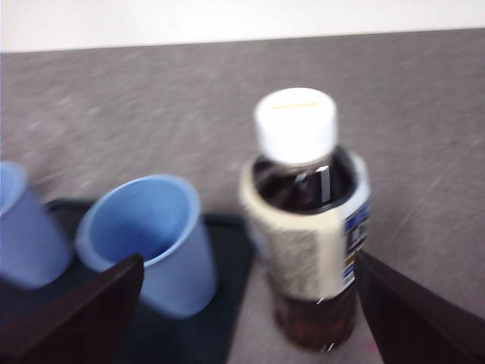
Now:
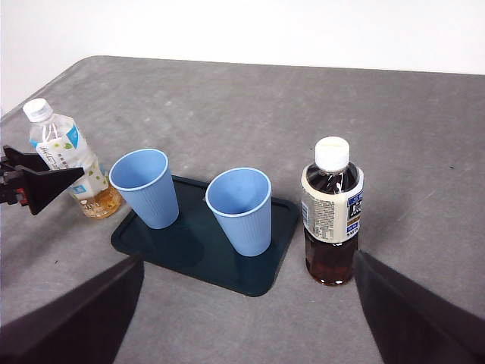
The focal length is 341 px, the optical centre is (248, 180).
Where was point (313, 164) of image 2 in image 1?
[260, 155]
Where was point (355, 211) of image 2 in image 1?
[357, 240]
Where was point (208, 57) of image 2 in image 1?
[117, 40]
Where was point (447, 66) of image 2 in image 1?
[414, 22]
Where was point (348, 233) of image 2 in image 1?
[347, 279]
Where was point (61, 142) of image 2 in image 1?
out of view
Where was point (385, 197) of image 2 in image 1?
[373, 195]
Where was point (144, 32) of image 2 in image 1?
[29, 15]
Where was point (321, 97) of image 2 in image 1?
[267, 73]
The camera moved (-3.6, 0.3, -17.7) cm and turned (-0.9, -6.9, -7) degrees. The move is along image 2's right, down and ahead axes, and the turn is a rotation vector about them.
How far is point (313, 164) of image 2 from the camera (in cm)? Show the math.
Same point in image 1: (260, 155)
Lens distortion: small
With the camera's turn undone = (260, 155) rotated by (0.9, 6.9, 7) degrees = (305, 153)
Disparity in y = 153 − 164 = -11 px
Pixels from centre = 153 − 180 = -27 px
Depth = (focal length × move down − pixels from centre × move ahead) ÷ disparity = (341 × 0.3 − (-27) × (-17.7)) ÷ (-11) = (102.3 − 477.9) ÷ (-11) = -375.6 ÷ (-11) = 34.1 cm
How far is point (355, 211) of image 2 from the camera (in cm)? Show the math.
Same point in image 1: (357, 240)
Lens distortion: small
With the camera's turn undone = (357, 240) rotated by (0.9, 6.9, 7) degrees = (395, 253)
Disparity in y = 253 − 211 = 42 px
Pixels from centre = 253 − 180 = 73 px
Depth = (focal length × move down − pixels from centre × move ahead) ÷ disparity = (341 × 0.3 − 73 × (-17.7)) ÷ 42 = (102.3 − (-1292.1)) ÷ 42 = 1394.4 ÷ 42 = 33.2 cm
